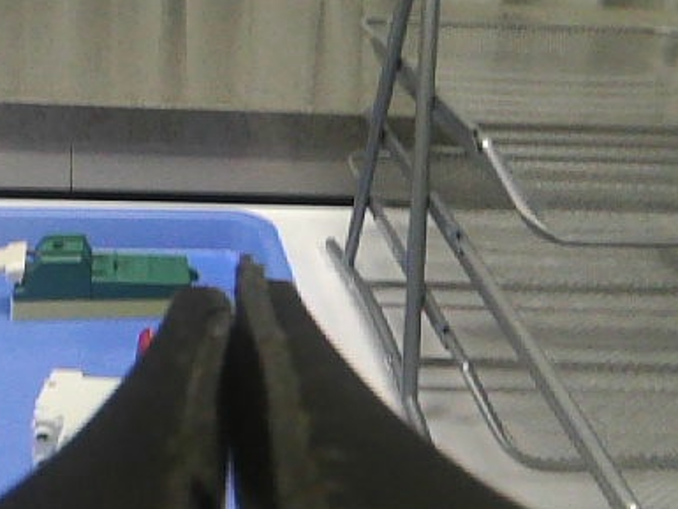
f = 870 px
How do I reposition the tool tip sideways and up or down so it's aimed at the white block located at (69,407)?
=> Left 7.8 centimeters and down 20.7 centimeters
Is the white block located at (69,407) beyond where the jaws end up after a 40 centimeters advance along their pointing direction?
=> Nope
